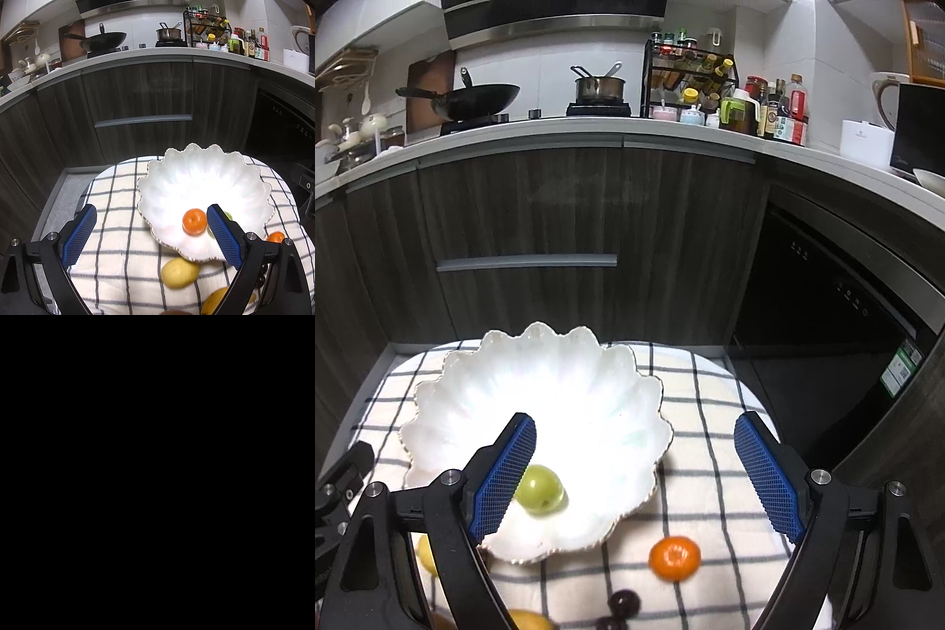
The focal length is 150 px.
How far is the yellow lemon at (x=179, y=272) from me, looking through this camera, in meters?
0.165
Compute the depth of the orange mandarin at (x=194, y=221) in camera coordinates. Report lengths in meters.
0.241
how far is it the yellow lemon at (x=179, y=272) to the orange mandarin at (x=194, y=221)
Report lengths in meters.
0.098
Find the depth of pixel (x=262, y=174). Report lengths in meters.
0.366
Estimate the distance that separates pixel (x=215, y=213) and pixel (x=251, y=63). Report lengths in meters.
0.899
